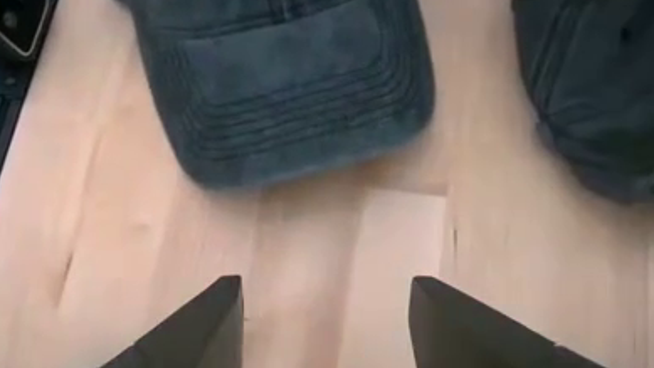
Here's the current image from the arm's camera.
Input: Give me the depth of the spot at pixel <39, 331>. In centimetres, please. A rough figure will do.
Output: 26 centimetres.
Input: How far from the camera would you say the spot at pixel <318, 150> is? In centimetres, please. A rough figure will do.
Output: 24 centimetres.
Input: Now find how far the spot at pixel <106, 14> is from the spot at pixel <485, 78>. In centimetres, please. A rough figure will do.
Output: 22 centimetres.
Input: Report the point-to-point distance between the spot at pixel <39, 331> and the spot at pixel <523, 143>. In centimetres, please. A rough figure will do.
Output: 26 centimetres.
